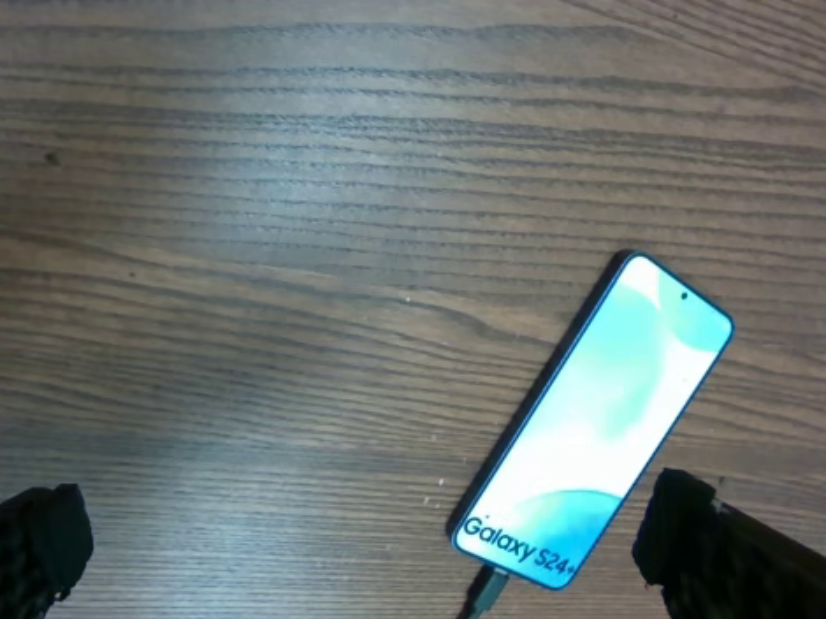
the phone max extent: 156 millimeters.
pixel of the table: column 132, row 210
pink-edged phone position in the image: Can't see any pink-edged phone.
